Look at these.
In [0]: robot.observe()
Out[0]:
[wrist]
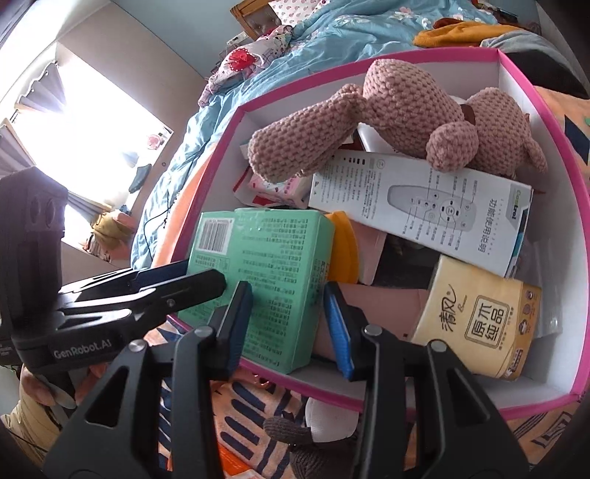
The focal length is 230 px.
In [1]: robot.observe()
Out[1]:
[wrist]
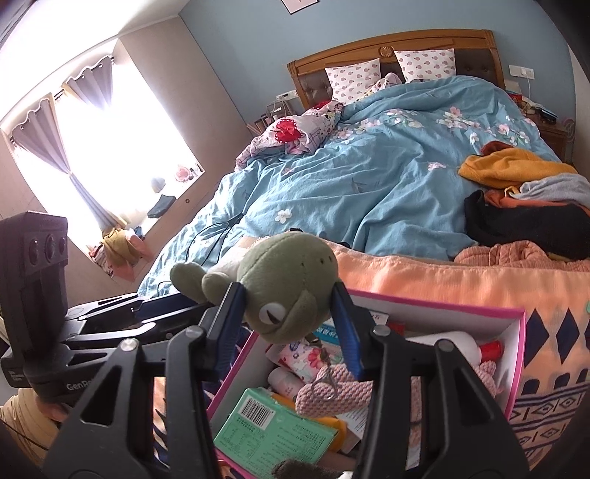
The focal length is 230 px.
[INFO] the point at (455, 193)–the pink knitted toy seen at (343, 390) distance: 54.0 centimetres
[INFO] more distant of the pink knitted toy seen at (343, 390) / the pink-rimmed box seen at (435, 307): the pink-rimmed box
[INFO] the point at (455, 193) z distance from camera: 45.0 centimetres
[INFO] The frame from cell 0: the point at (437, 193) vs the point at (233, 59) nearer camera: the point at (437, 193)
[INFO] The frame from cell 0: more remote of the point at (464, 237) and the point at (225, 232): the point at (225, 232)
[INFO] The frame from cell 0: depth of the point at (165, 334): 31.9 centimetres
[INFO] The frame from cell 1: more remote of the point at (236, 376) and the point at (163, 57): the point at (163, 57)
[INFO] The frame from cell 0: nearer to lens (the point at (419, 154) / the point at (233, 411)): the point at (419, 154)
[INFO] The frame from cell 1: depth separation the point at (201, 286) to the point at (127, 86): 137.7 centimetres
